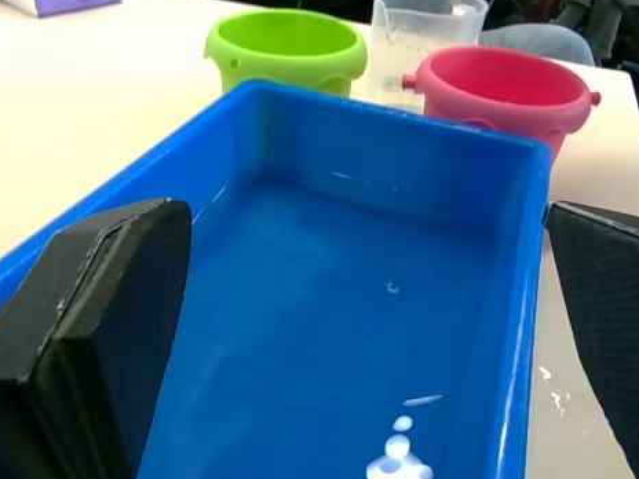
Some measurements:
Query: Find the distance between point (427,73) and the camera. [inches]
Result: 14.8in.
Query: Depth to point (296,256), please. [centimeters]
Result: 33.2cm.
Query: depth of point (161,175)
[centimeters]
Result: 28.6cm.
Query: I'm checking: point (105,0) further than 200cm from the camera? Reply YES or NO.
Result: NO.
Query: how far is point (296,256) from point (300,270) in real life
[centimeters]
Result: 1.3cm.
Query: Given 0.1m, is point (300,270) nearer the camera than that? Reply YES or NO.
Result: NO.
